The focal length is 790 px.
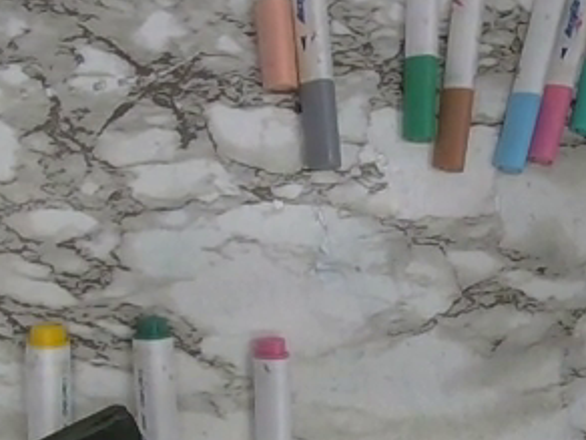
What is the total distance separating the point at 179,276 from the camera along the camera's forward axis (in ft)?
0.917

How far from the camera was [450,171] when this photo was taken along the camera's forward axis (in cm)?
30.7

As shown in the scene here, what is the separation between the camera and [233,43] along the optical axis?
28.8 centimetres

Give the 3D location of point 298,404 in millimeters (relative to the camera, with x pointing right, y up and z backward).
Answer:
(2, -68, -288)

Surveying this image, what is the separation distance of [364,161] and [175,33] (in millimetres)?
78

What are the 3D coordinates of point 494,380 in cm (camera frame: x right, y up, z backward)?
(8.2, -6.5, -31.0)

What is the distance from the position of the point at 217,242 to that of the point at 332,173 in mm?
49

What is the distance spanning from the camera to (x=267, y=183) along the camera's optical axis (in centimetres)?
28.9

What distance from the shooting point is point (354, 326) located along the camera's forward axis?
0.295 meters

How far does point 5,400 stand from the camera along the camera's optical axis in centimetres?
26.3

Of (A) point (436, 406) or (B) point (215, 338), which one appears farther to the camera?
(A) point (436, 406)

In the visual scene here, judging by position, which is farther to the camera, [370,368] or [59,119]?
[370,368]

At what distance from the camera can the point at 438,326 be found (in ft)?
0.998

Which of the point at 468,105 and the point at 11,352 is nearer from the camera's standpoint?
the point at 11,352

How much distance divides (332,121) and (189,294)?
7.9 cm

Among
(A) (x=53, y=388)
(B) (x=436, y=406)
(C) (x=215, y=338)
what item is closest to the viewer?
(A) (x=53, y=388)

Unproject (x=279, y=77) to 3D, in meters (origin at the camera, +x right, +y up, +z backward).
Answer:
(-0.004, 0.048, -0.283)

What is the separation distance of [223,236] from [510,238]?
0.381ft

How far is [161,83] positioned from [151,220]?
0.150 feet

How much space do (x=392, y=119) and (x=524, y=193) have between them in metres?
0.064

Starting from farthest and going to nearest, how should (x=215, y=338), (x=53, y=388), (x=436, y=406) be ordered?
(x=436, y=406), (x=215, y=338), (x=53, y=388)

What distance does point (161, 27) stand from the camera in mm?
281

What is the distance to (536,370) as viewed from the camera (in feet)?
1.035
